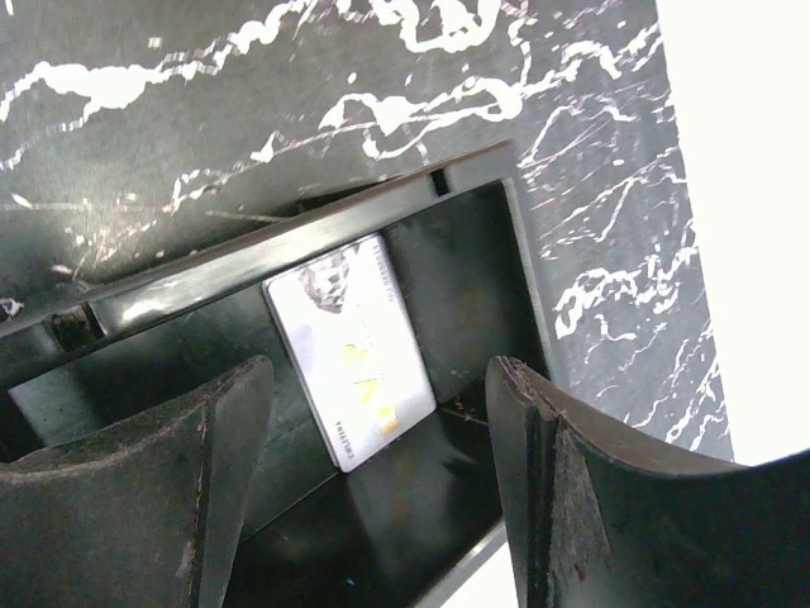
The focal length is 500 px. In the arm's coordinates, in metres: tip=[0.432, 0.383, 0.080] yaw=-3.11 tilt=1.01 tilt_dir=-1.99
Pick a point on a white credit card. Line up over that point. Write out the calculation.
White credit card: pixel (338, 307)
Where the gripper would land: (303, 350)
Gap right in the image ≈ 0.015 m
Gap up in the image ≈ 0.017 m
Image right, in the arm's axes = (cos(yaw), sin(yaw)) = (cos(-3.11), sin(-3.11)) = (-1.000, -0.032)
Image up, in the arm's axes = (-sin(yaw), cos(yaw)) = (0.032, -1.000)
Move = gap right · image right + gap up · image up = 0.015 · (-1.000, -0.032) + 0.017 · (0.032, -1.000) = (-0.014, -0.017) m
Goal = tip + move = (0.432, 0.383) + (-0.014, -0.017) = (0.418, 0.366) m
Length of the move = √((-0.014)² + (-0.017)²) = 0.022 m
Lined up already (within 0.02 m)? 0.022 ≥ 0.02, so no
